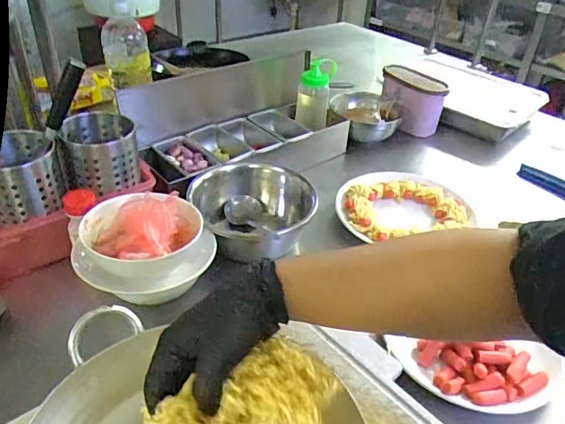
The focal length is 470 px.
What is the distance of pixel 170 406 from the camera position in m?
0.34

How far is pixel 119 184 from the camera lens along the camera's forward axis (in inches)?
31.34

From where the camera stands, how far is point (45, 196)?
724mm

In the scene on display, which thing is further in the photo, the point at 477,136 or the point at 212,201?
the point at 477,136

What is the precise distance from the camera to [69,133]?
0.82m

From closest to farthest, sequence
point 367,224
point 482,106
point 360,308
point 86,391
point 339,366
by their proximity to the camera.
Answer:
point 360,308, point 86,391, point 339,366, point 367,224, point 482,106

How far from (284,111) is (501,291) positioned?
83.7cm

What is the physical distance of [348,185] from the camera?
954mm

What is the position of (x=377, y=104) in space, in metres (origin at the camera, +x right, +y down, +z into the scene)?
(0.244, -0.276, 1.218)

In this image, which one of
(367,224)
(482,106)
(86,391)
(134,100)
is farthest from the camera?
(482,106)

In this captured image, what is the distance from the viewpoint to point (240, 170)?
89.2cm

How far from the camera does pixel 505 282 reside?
0.36 m

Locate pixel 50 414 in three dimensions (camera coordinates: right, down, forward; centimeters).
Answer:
(-23.4, 20.4, 47.8)

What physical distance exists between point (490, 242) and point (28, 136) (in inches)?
28.73

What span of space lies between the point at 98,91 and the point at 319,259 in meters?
1.12

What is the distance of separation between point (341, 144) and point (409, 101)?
0.21 m

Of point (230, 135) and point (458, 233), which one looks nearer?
point (458, 233)

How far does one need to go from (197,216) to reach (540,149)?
3.256ft

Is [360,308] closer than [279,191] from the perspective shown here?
Yes

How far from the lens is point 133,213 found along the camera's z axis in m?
0.66

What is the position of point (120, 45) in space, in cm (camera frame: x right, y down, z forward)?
(-33.2, -34.1, 97.3)

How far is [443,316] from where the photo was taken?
379mm

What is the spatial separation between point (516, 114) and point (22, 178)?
1.11 meters
